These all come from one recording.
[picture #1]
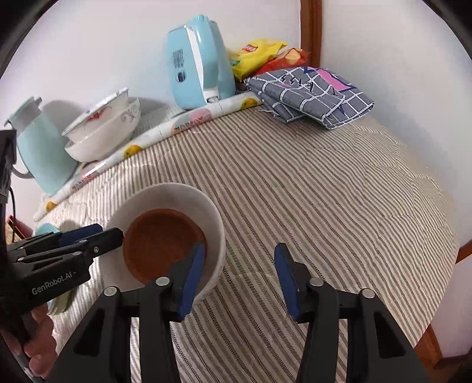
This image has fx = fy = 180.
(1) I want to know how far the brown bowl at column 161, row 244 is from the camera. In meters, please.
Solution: The camera is 0.142 meters from the brown bowl at column 161, row 244.
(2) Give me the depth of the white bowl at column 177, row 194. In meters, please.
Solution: About 0.167 meters from the camera.
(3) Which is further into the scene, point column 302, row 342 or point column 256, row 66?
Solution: Point column 256, row 66 sits farther back.
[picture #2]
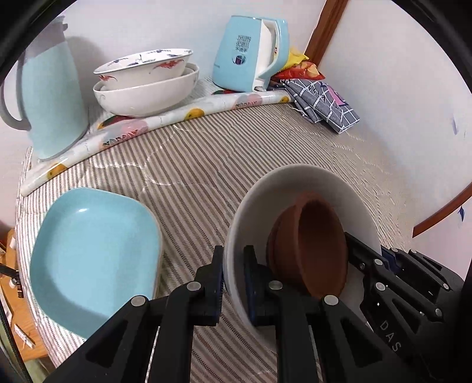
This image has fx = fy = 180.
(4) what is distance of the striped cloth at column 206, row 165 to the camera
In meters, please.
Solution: About 0.244 meters.
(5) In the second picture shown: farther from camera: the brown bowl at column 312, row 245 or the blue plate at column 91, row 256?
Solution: The blue plate.
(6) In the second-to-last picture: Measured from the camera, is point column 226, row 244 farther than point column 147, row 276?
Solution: yes
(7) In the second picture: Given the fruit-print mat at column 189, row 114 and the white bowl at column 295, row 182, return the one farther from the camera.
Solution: It would be the fruit-print mat.
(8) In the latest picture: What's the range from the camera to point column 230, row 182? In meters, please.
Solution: Its depth is about 0.238 meters.
